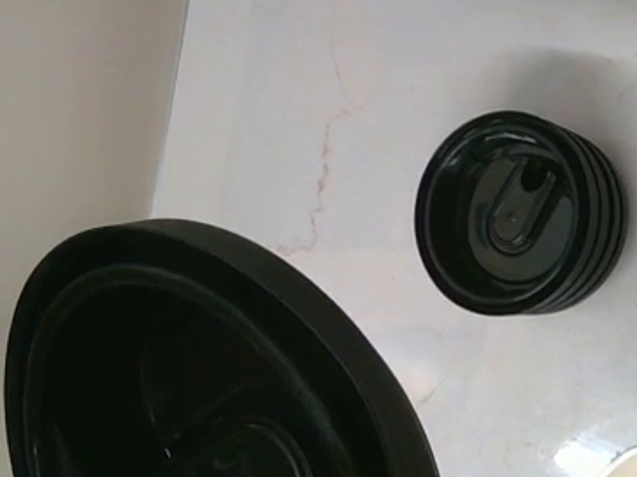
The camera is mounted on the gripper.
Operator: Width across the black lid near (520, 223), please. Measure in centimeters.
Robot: 9.5 cm
